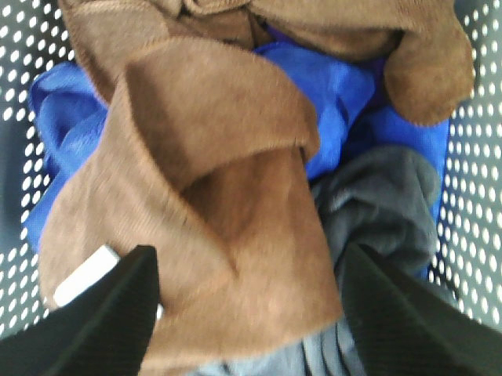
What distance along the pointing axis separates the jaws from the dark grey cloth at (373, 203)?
0.09 m
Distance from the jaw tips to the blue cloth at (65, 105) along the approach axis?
0.12 m
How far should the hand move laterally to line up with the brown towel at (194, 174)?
left: 0.02 m
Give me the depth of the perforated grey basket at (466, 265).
0.20 m
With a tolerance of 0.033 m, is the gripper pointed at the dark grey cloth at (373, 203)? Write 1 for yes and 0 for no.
0
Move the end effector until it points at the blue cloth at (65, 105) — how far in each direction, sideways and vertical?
left: 0.10 m; up: 0.03 m
